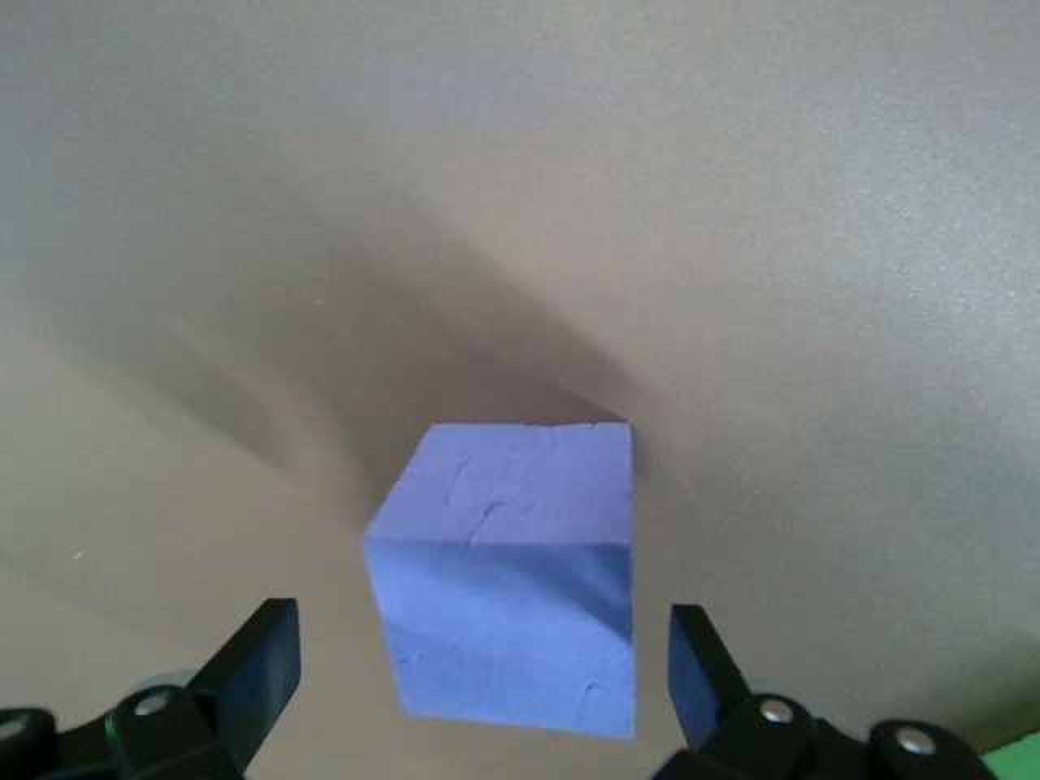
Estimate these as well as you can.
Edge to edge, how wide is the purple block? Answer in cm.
5.9 centimetres
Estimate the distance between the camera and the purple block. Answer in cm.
13.9 centimetres
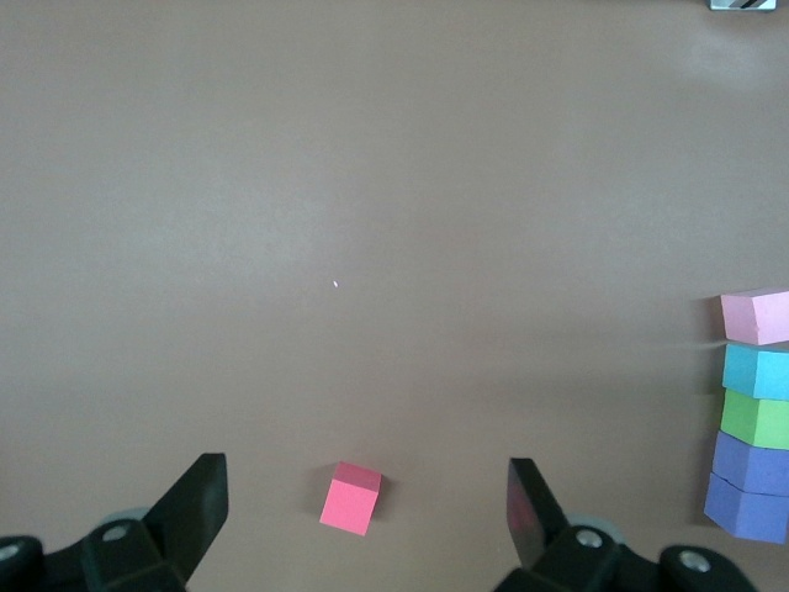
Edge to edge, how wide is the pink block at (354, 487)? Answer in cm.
5.7 centimetres
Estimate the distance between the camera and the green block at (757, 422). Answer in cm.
58.1 centimetres
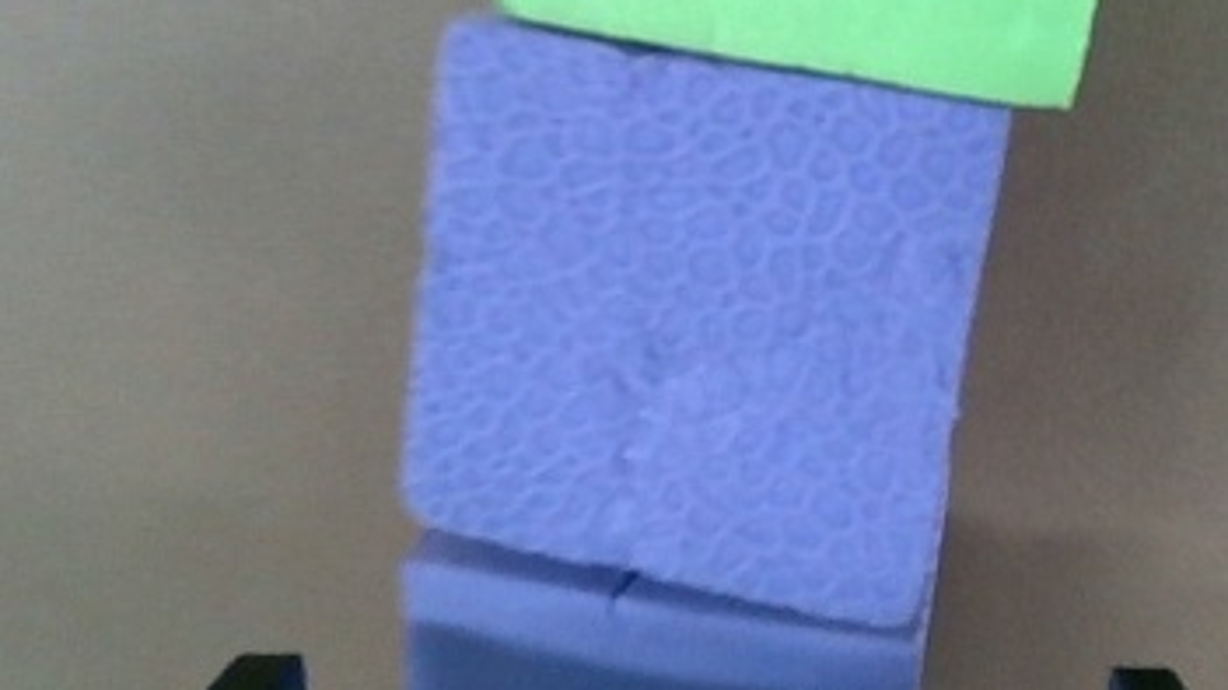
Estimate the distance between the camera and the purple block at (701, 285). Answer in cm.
14.0 centimetres
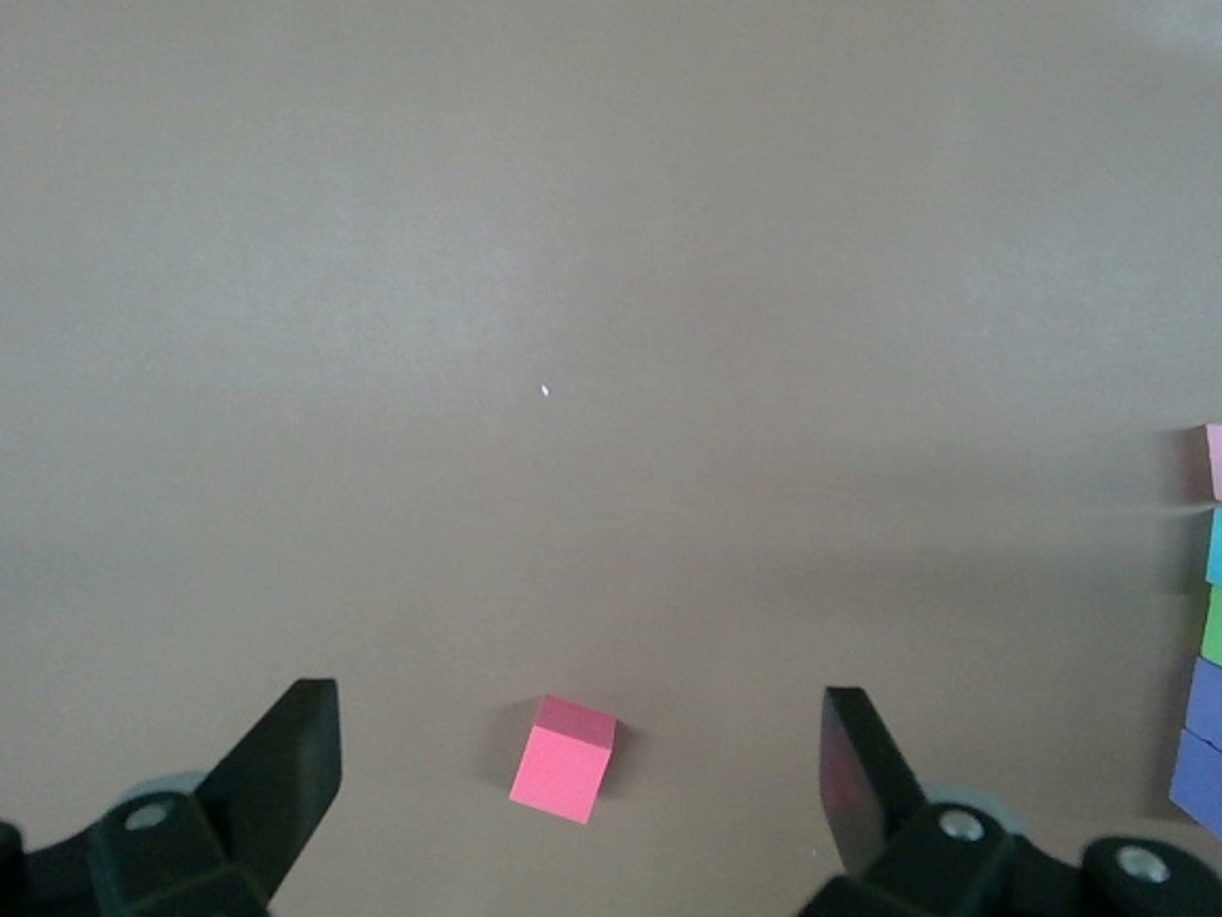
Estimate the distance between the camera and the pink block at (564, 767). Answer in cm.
59.2 centimetres
